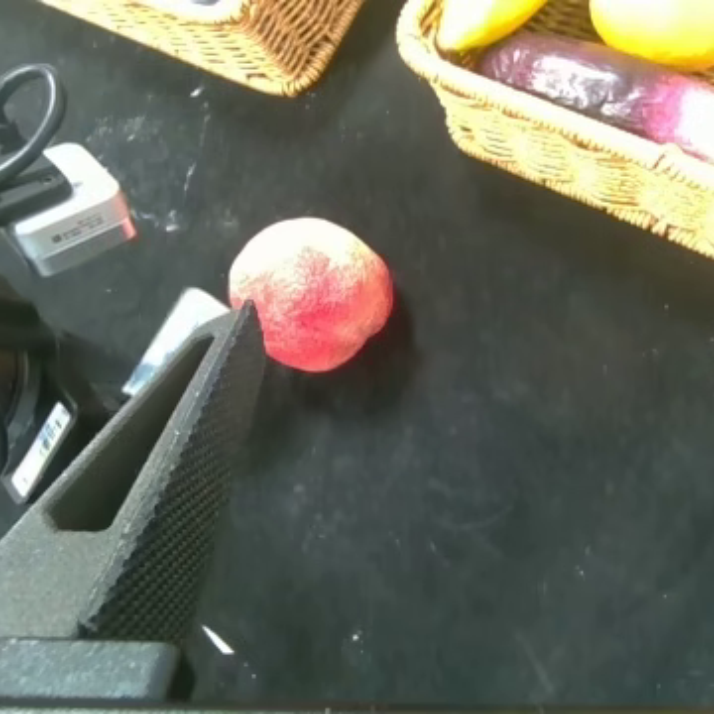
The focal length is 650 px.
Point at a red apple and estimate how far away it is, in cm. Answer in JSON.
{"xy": [314, 276], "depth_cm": 26.7}
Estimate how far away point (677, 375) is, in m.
0.267
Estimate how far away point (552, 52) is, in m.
0.270
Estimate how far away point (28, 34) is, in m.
0.483
